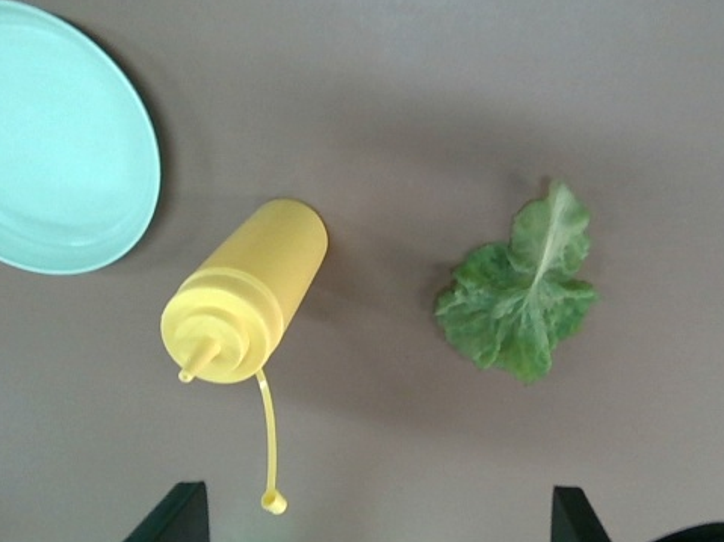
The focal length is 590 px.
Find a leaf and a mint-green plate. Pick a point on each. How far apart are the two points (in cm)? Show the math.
Leaf: at (516, 299), depth ≈ 46.4 cm
Mint-green plate: at (49, 169), depth ≈ 45.2 cm
Offset across the image ≈ 37.9 cm
Depth offset = 46.4 - 45.2 = 1.2 cm
Total distance = √(offset across the image² + depth offset²) = √(37.9² + 1.2²) = 37.9 cm
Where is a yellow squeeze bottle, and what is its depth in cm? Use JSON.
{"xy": [227, 317], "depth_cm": 30.7}
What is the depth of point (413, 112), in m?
0.42
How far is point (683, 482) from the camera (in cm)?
55.4
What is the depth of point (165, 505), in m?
0.14
